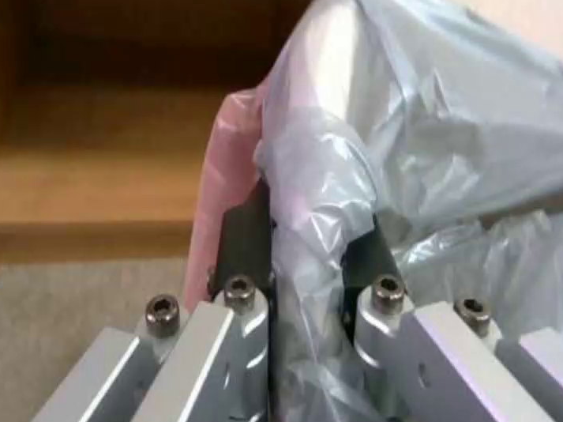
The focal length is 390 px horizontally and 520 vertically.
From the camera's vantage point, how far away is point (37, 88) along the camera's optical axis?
1.635 ft

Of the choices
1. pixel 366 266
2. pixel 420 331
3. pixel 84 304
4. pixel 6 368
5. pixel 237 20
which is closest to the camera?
pixel 420 331

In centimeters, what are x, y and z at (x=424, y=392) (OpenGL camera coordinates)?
(3.0, -2.8, -8.4)

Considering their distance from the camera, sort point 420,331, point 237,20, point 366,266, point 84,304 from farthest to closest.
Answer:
point 237,20
point 84,304
point 366,266
point 420,331

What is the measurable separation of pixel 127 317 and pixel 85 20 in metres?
0.362

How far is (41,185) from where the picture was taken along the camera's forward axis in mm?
414

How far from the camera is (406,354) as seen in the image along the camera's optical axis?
88 mm

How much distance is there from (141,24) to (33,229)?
315mm

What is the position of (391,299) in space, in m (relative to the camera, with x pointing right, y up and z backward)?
(0.026, -0.016, -0.095)

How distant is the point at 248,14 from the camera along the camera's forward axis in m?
0.626

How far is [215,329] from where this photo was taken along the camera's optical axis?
8.2 centimetres

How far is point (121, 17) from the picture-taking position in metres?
0.582

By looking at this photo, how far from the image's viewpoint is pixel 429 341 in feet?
0.265

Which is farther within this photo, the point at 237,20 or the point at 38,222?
the point at 237,20

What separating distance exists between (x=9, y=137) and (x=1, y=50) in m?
0.078

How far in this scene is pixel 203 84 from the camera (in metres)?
0.586

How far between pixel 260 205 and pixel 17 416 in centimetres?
37.5

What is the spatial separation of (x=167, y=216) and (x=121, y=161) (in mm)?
88

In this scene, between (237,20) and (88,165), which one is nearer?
(88,165)

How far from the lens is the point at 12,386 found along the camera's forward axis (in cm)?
37.4

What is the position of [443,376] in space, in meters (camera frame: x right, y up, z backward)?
(0.031, -0.024, -0.077)

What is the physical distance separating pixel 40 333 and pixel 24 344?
0.66 inches

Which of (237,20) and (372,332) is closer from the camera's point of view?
(372,332)
